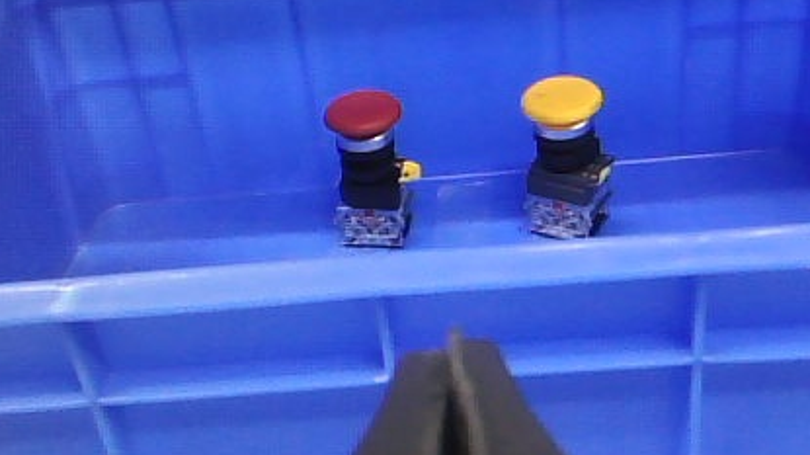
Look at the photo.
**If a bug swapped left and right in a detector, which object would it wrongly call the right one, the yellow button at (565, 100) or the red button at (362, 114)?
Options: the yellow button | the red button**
the red button

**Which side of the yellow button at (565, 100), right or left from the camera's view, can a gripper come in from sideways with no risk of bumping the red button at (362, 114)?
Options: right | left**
right

